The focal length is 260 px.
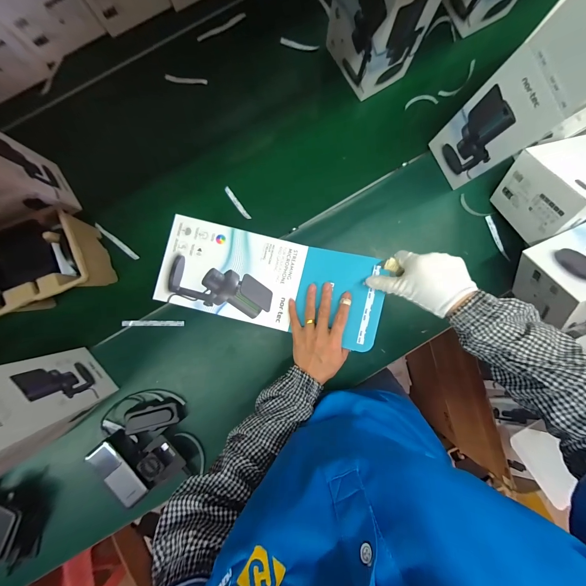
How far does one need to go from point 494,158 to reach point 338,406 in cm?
49.3

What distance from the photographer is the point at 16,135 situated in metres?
0.52

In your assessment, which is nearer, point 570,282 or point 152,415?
point 570,282

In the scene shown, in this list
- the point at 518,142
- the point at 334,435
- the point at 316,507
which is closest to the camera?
the point at 316,507

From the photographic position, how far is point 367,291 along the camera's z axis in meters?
0.40

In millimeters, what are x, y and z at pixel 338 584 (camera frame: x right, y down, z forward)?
(29, 184, 166)

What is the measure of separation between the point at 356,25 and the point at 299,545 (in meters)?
0.75

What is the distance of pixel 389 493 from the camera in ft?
0.65

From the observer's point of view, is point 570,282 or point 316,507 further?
point 570,282

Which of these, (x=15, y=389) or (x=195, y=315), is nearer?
(x=15, y=389)

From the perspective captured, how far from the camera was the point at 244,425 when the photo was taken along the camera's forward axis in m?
0.37

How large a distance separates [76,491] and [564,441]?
2.771ft

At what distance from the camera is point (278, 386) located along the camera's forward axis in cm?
39.8

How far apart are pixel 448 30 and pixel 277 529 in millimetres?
949

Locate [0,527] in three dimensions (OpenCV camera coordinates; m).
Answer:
(-0.575, 0.461, 0.522)

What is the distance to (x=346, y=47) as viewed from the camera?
20.77 inches

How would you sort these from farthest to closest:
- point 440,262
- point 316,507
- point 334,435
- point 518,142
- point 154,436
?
1. point 154,436
2. point 518,142
3. point 440,262
4. point 334,435
5. point 316,507

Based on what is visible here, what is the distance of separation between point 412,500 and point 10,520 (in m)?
0.79

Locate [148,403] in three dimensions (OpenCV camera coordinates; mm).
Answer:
(-304, 232, 552)

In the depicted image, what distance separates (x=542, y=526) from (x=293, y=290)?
1.158 ft

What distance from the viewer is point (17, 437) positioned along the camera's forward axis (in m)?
0.35

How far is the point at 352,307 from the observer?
15.79 inches

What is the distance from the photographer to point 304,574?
0.577 ft
